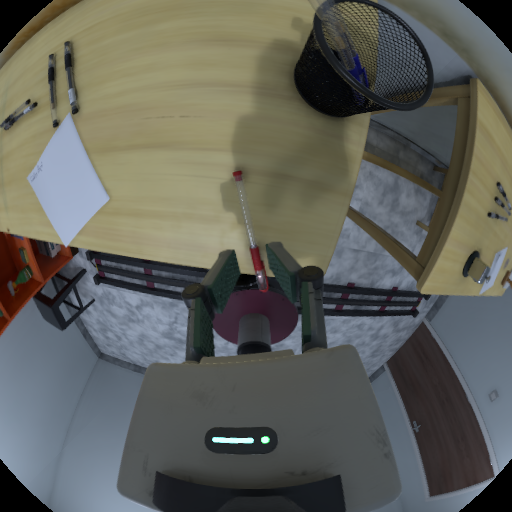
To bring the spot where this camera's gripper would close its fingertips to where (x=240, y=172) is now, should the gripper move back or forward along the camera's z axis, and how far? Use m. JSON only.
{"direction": "forward", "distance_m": 0.020}

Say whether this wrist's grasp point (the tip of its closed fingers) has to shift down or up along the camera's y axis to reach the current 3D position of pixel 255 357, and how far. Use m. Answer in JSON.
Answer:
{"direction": "down", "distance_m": 0.029}

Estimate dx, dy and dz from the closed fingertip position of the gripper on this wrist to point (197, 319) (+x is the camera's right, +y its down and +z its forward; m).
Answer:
(-0.028, 0.026, -0.062)

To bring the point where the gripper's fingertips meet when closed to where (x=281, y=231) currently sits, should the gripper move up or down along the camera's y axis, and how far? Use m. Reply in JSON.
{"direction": "up", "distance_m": 0.034}

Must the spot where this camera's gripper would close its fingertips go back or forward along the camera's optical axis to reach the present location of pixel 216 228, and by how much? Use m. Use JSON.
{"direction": "forward", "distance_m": 0.057}

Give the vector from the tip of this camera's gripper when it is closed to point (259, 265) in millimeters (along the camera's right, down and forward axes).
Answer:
(7, 4, 70)

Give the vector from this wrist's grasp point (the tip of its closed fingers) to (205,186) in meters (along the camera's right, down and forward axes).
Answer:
(-0.050, -0.079, 0.033)

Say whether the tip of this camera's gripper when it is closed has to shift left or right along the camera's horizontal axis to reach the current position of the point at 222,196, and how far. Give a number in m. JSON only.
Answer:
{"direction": "left", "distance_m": 0.032}

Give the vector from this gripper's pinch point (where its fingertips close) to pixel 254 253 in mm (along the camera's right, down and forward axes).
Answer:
(1, -10, 61)

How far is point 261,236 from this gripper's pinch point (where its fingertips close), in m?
0.07

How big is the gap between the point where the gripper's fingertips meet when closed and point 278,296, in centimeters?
78.1

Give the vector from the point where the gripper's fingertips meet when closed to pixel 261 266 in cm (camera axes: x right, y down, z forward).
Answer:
(0.9, 0.5, 7.3)

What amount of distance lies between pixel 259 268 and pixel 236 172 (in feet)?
0.36

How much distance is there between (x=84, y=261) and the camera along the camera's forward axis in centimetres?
110.9

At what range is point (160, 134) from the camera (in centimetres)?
16.0

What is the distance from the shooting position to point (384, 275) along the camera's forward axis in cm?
118.8

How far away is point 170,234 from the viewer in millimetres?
218

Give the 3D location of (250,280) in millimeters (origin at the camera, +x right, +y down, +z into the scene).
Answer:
(-23, 104, 830)
